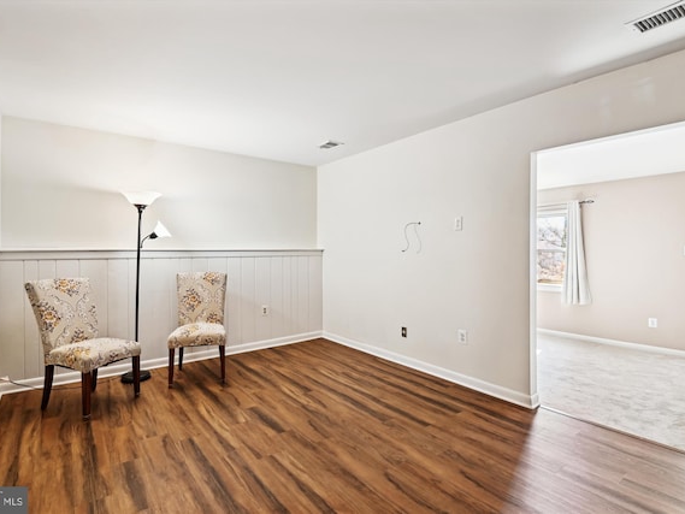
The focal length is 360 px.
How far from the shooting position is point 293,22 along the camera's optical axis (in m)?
1.85

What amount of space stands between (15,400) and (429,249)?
3.79 meters

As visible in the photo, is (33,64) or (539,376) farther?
(539,376)

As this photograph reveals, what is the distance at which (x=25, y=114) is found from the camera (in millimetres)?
3013

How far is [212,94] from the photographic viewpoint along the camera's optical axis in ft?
8.79

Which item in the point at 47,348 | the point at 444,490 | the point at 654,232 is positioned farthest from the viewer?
the point at 654,232

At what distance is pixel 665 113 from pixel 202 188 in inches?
157

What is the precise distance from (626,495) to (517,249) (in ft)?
5.44

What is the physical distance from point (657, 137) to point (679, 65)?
1.38 meters

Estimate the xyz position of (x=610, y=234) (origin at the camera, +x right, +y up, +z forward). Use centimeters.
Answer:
(375, 32, 521)

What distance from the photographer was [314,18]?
6.00 ft

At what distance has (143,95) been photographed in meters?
2.67

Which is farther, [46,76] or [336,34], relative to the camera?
[46,76]

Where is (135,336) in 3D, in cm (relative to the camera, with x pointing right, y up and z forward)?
(-207, -79, 353)

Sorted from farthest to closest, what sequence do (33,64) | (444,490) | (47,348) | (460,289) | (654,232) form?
(654,232), (460,289), (47,348), (33,64), (444,490)

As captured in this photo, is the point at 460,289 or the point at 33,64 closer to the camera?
the point at 33,64

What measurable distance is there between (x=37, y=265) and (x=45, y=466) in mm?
1840

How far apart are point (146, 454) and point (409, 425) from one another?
169cm

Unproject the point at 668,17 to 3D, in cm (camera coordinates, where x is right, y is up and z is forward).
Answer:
(162, 119, 186)

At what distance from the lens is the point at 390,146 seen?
4002mm

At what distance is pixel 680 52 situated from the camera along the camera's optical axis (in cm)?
217

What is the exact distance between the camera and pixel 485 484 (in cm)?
190

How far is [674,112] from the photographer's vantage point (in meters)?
2.19
